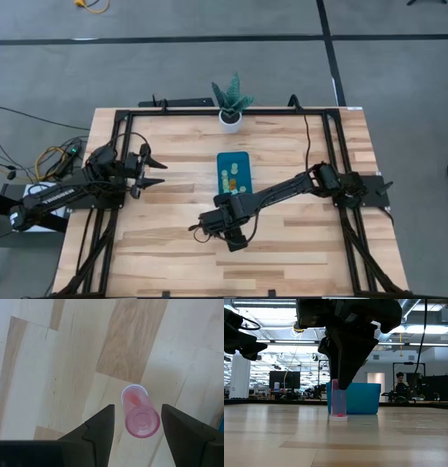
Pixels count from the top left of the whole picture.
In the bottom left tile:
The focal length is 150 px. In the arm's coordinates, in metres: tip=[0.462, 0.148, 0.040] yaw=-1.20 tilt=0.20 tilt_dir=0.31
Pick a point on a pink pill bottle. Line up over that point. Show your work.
Pink pill bottle: at (140, 417)
Where the gripper would land: (139, 409)
Offset right in the image ≈ -0.002 m
Offset up in the image ≈ 0.001 m
Image right, in the arm's axes = (cos(yaw), sin(yaw)) = (cos(-1.20), sin(-1.20)) = (0.362, -0.932)
Image up, in the arm's axes = (-sin(yaw), cos(yaw)) = (0.932, 0.362)
Move = offset right × image right + offset up × image up = -0.002 × (0.362, -0.932) + 0.001 × (0.932, 0.362) = (0.000, 0.002) m
Target = tip + move = (0.462, 0.148) + (0.000, 0.002) = (0.462, 0.150) m
Distance to move = √(0.000² + 0.002²) = 0.002 m
Already lined up (within 0.02 m)? 0.002 < 0.02, so yes
